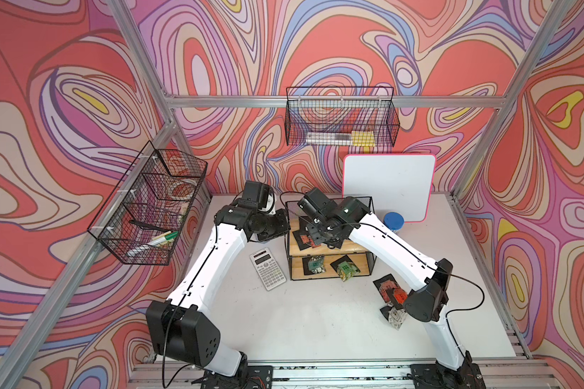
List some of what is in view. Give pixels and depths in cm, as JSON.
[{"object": "white strip box in basket", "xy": [313, 139], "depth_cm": 83.6}, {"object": "white scientific calculator", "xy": [266, 267], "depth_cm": 97.1}]
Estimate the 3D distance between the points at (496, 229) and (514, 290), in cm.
22.8
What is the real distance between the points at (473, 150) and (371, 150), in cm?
42.2
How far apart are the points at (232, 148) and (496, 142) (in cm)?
104.0
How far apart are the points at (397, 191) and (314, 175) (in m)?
0.39
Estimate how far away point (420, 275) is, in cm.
50.7
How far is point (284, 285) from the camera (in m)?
0.94
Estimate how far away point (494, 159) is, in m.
1.02
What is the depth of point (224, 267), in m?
0.49
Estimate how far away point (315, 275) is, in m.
0.94
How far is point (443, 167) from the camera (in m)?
1.16
